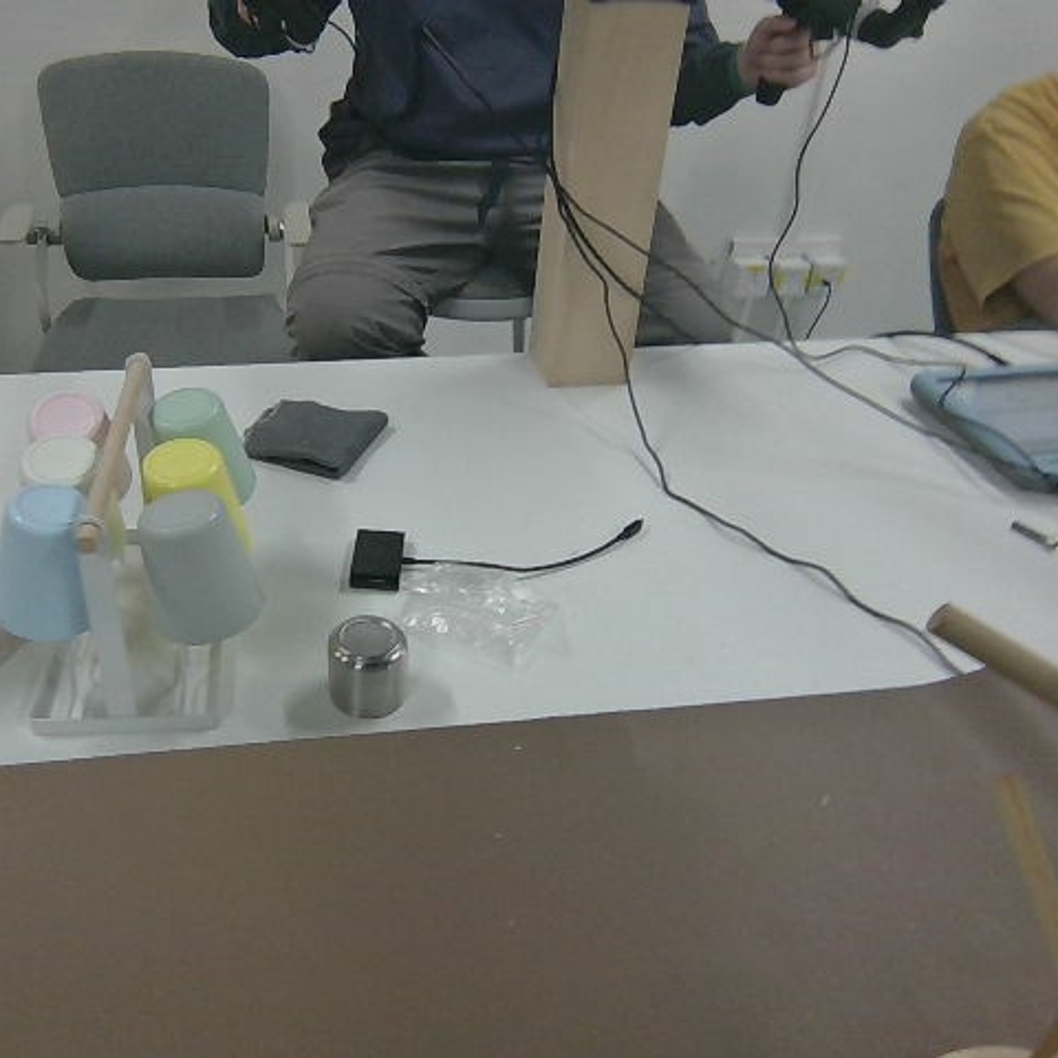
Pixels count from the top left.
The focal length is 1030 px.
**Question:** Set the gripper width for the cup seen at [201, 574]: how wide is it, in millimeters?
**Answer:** 61 millimeters

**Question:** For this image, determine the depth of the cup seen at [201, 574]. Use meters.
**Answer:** 0.643 meters

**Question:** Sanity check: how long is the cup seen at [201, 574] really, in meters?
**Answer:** 0.100 meters

